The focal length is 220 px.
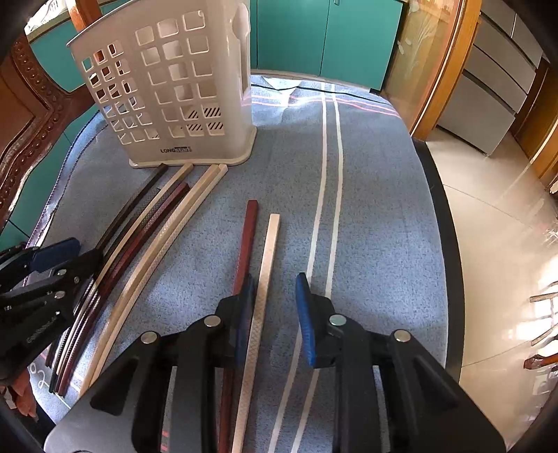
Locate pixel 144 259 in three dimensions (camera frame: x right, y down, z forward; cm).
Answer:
(-9.2, 2.3, 12.8)

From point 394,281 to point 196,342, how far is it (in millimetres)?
118

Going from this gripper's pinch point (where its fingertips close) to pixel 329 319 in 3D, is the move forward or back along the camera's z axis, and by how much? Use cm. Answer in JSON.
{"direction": "back", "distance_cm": 5.1}

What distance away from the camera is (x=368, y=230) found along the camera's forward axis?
14.0cm

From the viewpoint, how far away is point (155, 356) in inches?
2.25

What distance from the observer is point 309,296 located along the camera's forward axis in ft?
0.32

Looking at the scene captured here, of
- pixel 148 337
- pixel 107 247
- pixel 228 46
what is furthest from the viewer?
pixel 107 247

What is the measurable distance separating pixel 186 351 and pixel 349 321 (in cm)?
6.2

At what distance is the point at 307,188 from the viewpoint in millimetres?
160

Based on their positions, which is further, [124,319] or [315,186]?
[315,186]

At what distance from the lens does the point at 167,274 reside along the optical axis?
0.425ft

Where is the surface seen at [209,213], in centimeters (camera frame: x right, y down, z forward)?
(-4.9, -1.0, 15.3)

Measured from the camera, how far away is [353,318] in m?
0.11

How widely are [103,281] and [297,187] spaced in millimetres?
170

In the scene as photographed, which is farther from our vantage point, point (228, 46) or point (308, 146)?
point (308, 146)

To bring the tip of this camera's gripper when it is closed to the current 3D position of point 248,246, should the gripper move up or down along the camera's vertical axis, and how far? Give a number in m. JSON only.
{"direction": "up", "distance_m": 0.023}

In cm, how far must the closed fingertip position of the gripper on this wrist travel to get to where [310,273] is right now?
2.1

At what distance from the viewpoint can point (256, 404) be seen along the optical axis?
0.09 meters

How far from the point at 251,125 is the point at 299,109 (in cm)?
6.0

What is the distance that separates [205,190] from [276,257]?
77 mm

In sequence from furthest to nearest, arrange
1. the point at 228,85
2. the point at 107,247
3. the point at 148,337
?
1. the point at 107,247
2. the point at 228,85
3. the point at 148,337

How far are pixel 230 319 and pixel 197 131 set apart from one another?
140 millimetres

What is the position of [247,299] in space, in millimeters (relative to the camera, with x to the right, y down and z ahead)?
(-14, 36, 100)

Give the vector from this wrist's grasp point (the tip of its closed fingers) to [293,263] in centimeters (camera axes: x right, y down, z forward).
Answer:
(0.9, -1.3, 0.4)

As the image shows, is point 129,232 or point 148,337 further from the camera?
point 129,232

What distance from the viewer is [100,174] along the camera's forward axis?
6.86 inches

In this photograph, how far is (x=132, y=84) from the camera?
0.344ft
